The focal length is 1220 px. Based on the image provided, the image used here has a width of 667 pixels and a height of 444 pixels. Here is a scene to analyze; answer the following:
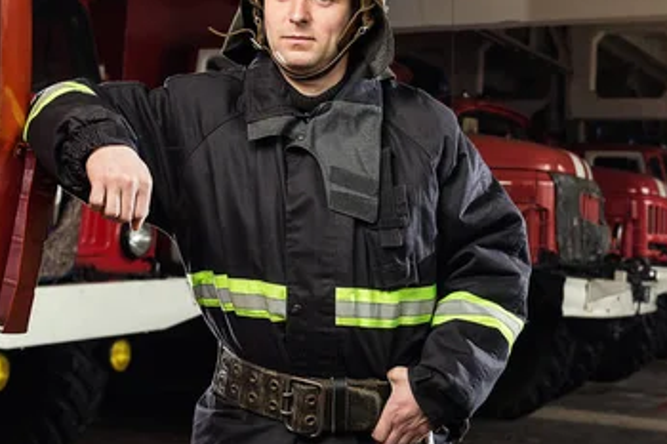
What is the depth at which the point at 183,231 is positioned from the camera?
2.19 meters

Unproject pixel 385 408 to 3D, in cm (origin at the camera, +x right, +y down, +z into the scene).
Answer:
(9, 31, 205)

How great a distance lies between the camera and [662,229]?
11.9 metres

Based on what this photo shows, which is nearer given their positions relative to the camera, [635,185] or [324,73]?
[324,73]

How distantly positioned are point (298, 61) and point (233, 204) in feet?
0.89

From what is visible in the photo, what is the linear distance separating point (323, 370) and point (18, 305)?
0.52 meters

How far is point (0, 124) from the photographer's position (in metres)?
1.92

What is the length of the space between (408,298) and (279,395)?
28 centimetres

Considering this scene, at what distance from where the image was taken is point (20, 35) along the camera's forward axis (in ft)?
6.45

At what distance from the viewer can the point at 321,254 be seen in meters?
2.07

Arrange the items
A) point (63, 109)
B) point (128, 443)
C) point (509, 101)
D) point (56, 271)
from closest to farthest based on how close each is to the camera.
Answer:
point (63, 109) < point (56, 271) < point (128, 443) < point (509, 101)

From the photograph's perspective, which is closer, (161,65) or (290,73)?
(290,73)

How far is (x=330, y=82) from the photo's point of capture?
86.5 inches

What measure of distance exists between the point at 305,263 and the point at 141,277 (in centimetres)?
302

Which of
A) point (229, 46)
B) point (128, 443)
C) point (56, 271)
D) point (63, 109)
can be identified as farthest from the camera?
point (128, 443)

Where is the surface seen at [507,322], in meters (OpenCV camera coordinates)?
(0.31, 0.18, 2.17)

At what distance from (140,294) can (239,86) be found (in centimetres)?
250

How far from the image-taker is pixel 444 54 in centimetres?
1285

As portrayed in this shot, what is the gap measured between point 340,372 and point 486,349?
256mm

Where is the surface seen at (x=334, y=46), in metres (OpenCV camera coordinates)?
(0.00, -0.31, 2.14)

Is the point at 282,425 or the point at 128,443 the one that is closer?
the point at 282,425

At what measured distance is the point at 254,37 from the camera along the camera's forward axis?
7.43 feet

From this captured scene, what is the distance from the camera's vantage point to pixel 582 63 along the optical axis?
44.9ft
